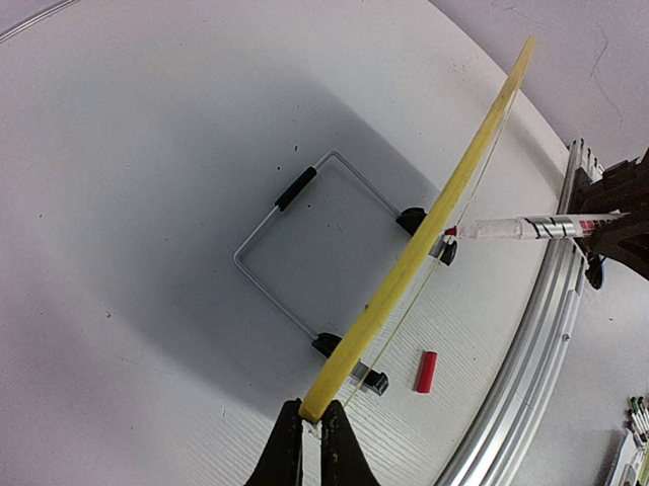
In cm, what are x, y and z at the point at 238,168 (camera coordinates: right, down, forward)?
(-7.1, -6.3, 31.1)

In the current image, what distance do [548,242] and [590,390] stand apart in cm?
25.3

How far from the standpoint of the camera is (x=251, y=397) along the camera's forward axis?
25.1cm

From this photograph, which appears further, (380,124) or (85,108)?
(380,124)

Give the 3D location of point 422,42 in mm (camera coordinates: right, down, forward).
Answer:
(180, -329, 501)

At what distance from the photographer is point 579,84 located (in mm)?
510

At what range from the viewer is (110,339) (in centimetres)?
22.7

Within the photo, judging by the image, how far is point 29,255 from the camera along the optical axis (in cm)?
22.0

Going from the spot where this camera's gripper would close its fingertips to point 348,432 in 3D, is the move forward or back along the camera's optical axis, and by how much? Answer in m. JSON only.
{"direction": "back", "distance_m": 0.019}

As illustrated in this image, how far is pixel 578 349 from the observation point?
39.7 centimetres

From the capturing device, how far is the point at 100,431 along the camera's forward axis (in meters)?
0.201

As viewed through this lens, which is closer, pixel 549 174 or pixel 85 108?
pixel 85 108

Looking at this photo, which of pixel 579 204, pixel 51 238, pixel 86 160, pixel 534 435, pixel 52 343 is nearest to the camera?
pixel 52 343

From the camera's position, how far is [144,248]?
0.260m

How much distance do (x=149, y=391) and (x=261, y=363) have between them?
0.304ft

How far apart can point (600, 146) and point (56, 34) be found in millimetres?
979

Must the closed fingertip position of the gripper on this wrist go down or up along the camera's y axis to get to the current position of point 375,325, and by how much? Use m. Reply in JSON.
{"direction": "up", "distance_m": 0.031}

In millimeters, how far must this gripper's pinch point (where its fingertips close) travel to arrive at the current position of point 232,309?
189

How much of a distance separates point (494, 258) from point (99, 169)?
0.443 meters

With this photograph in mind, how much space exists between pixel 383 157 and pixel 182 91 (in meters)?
0.231

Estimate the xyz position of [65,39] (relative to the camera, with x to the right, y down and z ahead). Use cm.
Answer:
(-29.6, -23.3, 28.7)

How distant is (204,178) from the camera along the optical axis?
0.297 metres

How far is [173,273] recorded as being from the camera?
26.2cm

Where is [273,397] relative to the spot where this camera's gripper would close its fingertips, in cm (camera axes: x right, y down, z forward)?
(-3.5, 7.8, 16.3)

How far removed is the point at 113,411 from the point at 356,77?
443 millimetres

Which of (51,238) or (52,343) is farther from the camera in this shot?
(51,238)

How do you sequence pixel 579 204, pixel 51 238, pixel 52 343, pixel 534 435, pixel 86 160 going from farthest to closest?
pixel 579 204 > pixel 534 435 > pixel 86 160 > pixel 51 238 > pixel 52 343
